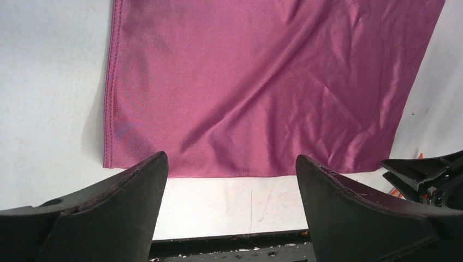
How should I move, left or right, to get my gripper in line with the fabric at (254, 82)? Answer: right
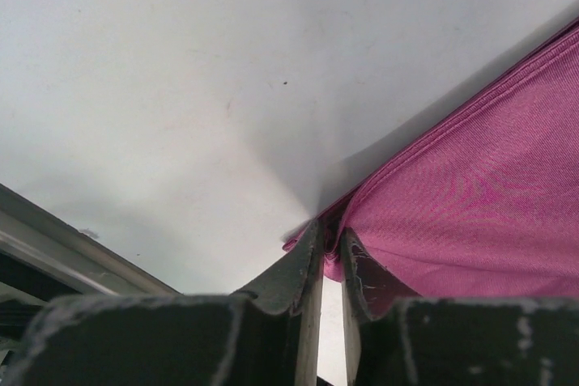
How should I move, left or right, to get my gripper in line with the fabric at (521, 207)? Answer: right
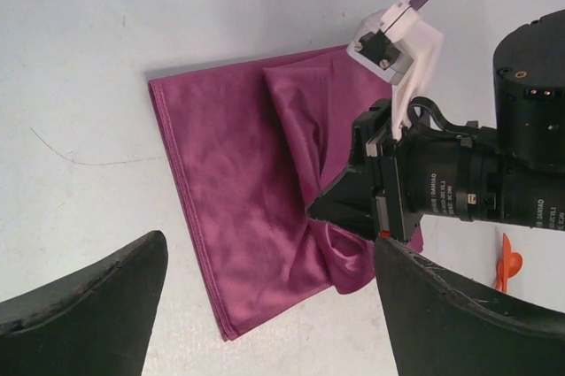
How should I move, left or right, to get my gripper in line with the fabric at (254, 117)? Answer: left
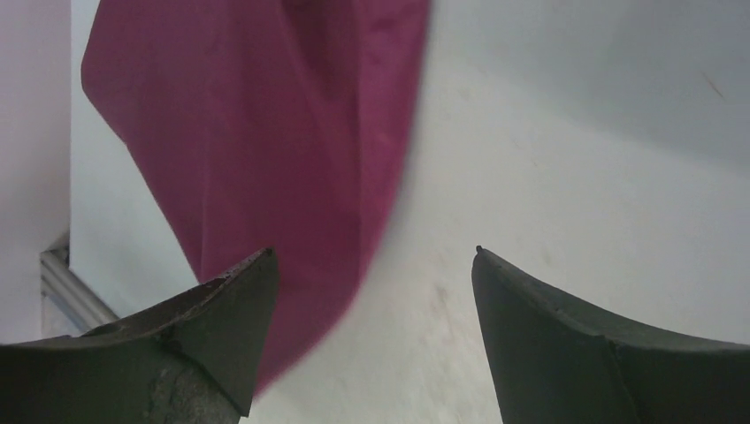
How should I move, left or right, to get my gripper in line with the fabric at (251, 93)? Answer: left
